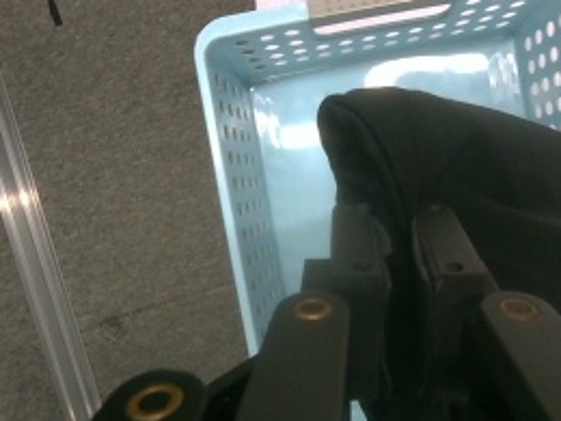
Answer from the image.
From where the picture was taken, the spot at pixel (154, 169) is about 104.5 cm away.
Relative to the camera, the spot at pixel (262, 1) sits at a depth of 33.2 cm.
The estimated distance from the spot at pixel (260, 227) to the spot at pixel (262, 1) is 16.0 cm.
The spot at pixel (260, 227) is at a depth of 31.0 cm.
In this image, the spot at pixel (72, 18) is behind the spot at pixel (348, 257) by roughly 96.3 cm.
